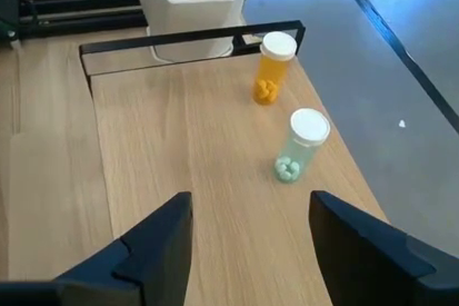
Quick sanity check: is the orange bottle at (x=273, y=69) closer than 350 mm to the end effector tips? yep
